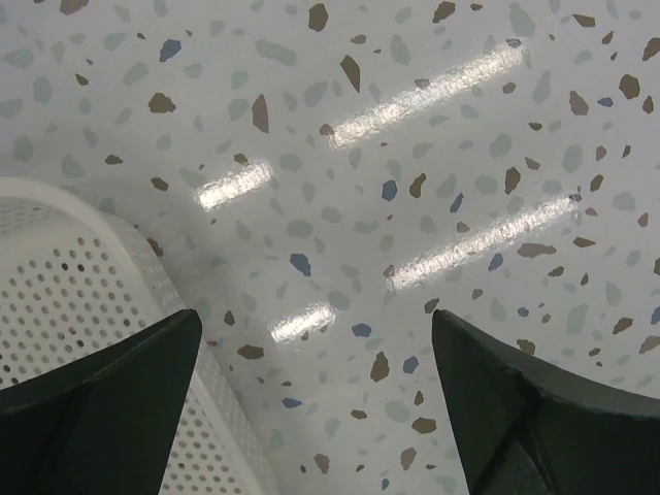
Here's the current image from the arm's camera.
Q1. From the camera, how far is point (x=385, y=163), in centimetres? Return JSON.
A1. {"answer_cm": 30.6}

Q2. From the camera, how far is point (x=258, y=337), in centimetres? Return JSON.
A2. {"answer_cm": 32.8}

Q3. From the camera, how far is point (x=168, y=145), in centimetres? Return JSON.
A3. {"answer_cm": 30.0}

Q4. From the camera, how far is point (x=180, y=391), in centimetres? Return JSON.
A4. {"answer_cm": 13.0}

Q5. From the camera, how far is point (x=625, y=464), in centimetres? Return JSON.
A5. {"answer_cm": 5.4}

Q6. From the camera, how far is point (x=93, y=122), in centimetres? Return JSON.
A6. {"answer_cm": 29.6}

